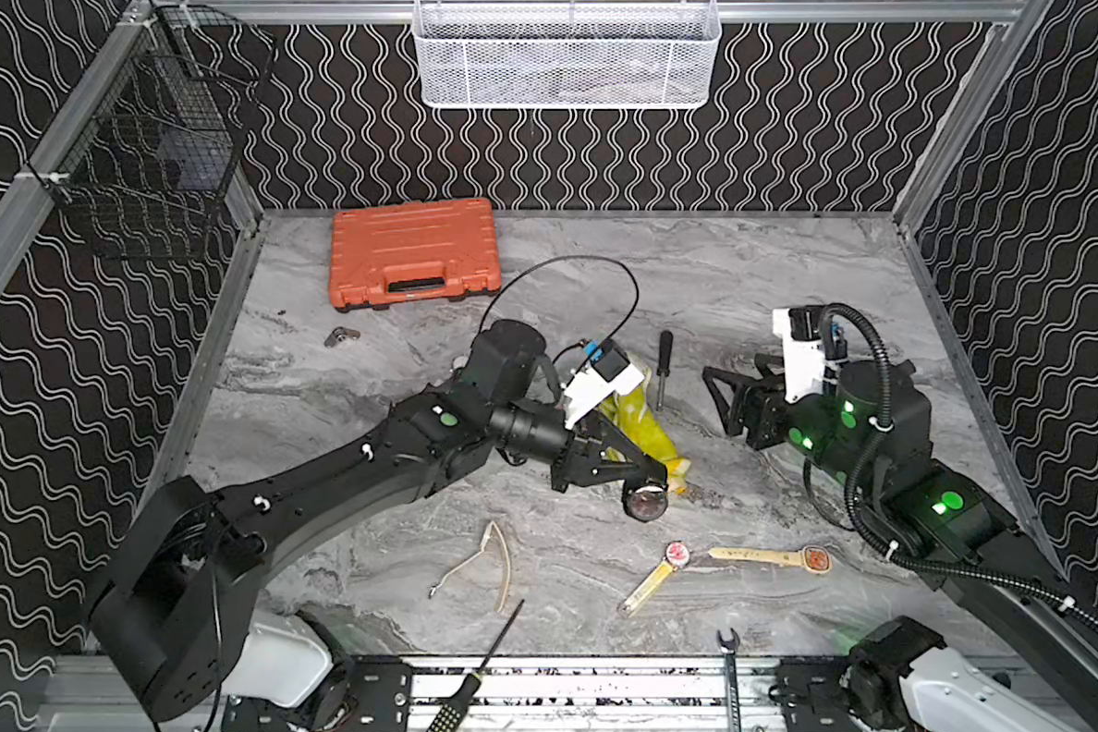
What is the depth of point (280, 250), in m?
1.185
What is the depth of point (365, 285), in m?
1.063
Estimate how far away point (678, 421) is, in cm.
97.9
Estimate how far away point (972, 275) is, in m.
1.085
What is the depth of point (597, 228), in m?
1.224
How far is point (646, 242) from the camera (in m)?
1.204
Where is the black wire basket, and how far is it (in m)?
(144, 161), 0.960 m
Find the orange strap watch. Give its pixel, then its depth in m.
(821, 562), 0.845 m
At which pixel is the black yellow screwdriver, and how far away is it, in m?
(443, 729), 0.722 m
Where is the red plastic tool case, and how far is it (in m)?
(445, 250), 1.127 m
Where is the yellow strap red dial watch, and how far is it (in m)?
(677, 555), 0.857 m
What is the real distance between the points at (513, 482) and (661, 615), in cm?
24.1
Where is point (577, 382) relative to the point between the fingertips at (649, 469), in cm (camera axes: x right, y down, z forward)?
-7.7, -9.6, -3.4
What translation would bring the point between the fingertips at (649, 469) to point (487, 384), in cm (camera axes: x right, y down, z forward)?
-16.1, -10.0, -8.3
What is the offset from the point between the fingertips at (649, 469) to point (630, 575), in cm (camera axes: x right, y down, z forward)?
-0.2, 16.4, 13.1
